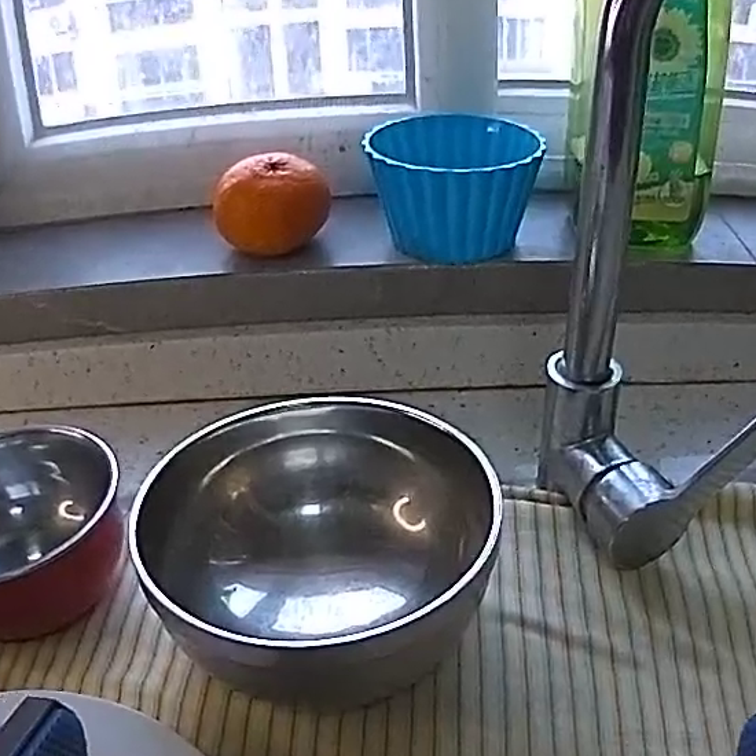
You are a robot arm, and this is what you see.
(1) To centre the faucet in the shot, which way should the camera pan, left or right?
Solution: right
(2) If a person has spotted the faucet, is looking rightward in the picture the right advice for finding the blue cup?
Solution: no
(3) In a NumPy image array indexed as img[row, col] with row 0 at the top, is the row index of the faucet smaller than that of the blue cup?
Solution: no
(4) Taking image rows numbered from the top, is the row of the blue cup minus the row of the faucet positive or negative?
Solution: negative
